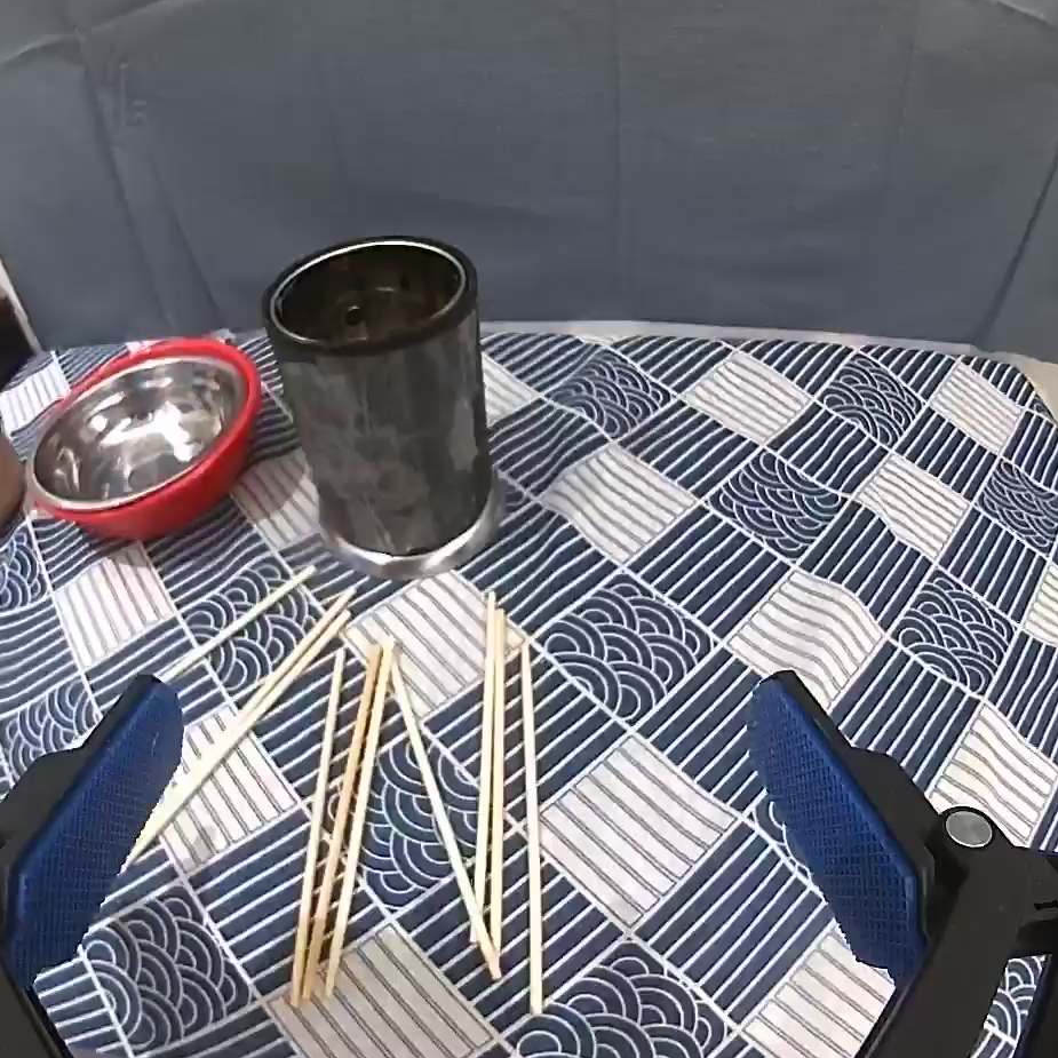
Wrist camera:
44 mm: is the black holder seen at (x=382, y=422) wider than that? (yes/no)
Yes
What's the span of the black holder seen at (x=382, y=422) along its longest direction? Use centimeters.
It comes to about 19 cm.
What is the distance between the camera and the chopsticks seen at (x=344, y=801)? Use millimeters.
Approximately 316 mm.
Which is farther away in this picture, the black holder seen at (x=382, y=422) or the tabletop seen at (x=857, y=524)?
It's the tabletop.
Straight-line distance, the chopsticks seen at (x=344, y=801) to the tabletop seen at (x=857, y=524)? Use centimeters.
Roughly 34 cm in a straight line.
